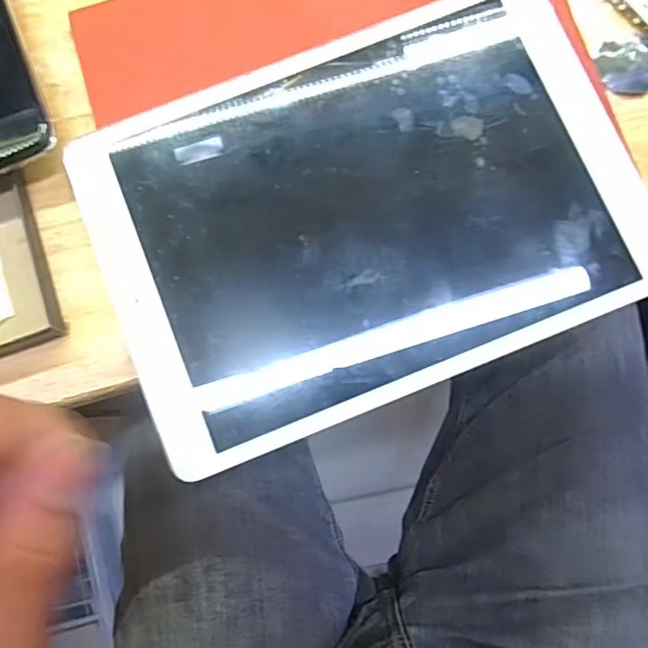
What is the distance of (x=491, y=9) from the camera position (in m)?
0.269

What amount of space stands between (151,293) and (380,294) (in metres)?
0.105

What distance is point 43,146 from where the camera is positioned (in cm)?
25.7

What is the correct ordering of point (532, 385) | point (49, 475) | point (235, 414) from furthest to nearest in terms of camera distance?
point (532, 385), point (235, 414), point (49, 475)

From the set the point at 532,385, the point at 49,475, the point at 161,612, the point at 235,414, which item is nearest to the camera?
the point at 49,475

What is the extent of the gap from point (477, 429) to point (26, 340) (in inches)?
13.56

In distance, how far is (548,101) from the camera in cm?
26.2

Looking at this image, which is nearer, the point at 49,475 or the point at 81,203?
the point at 49,475

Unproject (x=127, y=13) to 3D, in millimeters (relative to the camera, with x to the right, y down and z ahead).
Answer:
(-100, -158, 281)

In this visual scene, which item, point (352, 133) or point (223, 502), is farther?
point (223, 502)

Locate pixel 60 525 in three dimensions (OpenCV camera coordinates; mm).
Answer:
(-70, 54, 148)

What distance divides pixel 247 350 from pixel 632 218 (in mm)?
186

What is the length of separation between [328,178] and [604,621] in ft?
1.162

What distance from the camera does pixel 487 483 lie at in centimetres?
43.9

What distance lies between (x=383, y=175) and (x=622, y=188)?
0.360 feet

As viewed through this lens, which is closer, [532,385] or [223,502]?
[223,502]

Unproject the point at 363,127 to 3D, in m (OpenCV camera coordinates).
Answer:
(0.019, -0.093, 0.263)

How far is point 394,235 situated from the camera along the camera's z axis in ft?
0.837

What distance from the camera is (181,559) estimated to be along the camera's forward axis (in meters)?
0.350

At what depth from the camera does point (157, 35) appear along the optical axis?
28.4cm

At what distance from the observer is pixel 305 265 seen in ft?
0.834

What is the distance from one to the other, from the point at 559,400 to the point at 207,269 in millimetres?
306

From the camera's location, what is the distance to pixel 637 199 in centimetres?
25.5
